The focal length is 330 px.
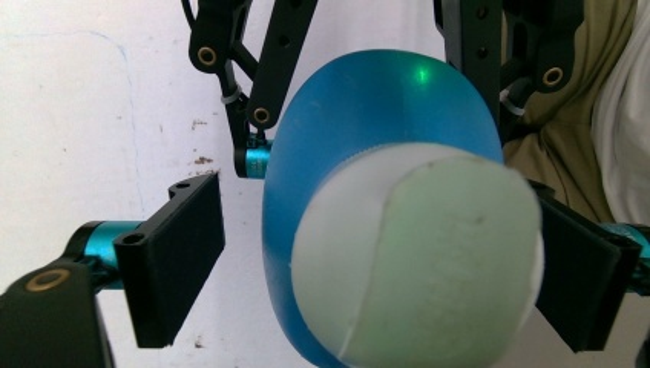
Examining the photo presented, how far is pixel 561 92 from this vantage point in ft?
1.371

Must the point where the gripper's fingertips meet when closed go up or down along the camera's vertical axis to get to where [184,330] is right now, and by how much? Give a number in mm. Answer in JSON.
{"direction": "down", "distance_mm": 135}

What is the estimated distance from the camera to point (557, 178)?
16.66 inches

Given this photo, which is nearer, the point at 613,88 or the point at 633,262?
the point at 633,262

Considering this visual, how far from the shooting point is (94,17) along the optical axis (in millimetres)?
291

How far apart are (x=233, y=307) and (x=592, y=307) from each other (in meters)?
0.305

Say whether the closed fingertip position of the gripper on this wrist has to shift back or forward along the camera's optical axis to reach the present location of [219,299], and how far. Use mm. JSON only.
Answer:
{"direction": "forward", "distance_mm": 204}

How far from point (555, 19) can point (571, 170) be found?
0.401 metres

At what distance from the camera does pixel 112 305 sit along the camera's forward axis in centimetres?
32.1

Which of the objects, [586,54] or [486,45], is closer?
[486,45]

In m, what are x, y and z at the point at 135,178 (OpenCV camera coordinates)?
(-0.175, -0.005, 0.306)

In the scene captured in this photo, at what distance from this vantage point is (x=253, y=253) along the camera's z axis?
1.023 feet

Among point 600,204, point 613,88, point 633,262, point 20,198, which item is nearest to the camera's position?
point 633,262

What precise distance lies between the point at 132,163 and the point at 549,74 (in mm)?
319

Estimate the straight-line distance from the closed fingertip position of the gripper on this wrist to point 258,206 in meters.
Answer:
0.206

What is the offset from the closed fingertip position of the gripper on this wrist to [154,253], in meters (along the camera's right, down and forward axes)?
(-0.045, 0.007, -0.045)

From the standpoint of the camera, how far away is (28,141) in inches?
12.01

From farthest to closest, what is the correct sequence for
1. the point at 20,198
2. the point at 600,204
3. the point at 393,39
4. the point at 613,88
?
the point at 600,204 → the point at 613,88 → the point at 20,198 → the point at 393,39

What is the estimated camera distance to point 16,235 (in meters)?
0.315

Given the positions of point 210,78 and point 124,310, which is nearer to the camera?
point 210,78

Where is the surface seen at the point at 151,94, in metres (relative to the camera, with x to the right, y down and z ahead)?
(-0.156, -0.081, 0.297)

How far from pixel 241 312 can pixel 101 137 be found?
0.681ft

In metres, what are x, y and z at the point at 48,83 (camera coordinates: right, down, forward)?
(-0.250, -0.091, 0.299)

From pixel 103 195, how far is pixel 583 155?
53.6cm

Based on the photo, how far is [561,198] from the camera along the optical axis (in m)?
0.418

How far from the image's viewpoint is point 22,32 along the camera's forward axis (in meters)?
0.294
